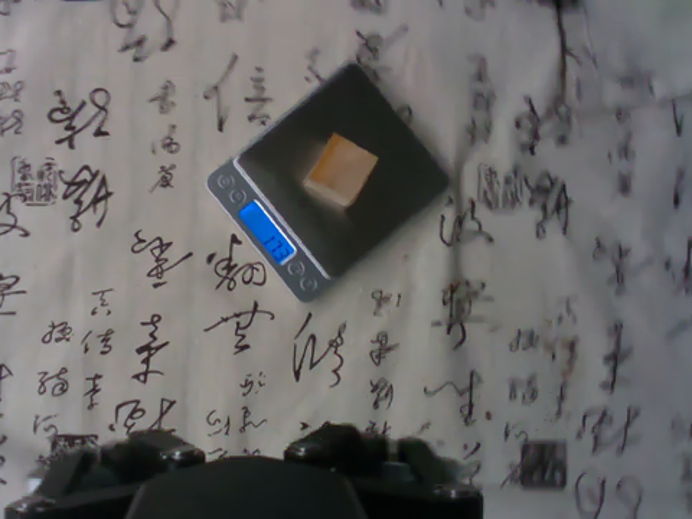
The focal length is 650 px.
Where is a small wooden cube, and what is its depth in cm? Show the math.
Location: (336, 178)
Opposite edges: (325, 198), (355, 145)
Size in the image = sqrt((355 - 325)^2 + (198 - 145)^2) = 61 px
Real size ≈ 3.7 cm
Distance = focal length * real size / size in the image = 650 * 3.7 / 61 = 39.4 cm
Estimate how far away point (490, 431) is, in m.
0.42
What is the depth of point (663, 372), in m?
0.43
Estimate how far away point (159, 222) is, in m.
0.42
